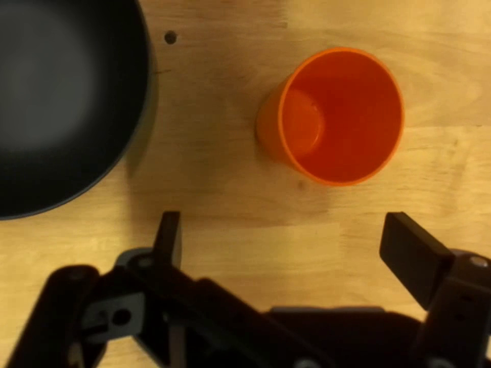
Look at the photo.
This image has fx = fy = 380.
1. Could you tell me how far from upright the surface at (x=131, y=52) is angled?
27°
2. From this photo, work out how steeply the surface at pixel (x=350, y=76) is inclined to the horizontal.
86°
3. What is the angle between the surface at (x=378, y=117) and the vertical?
3°
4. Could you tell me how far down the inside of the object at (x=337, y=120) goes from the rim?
0.086 m
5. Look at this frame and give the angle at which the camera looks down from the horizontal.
75°
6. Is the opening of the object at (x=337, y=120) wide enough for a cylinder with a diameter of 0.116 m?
No
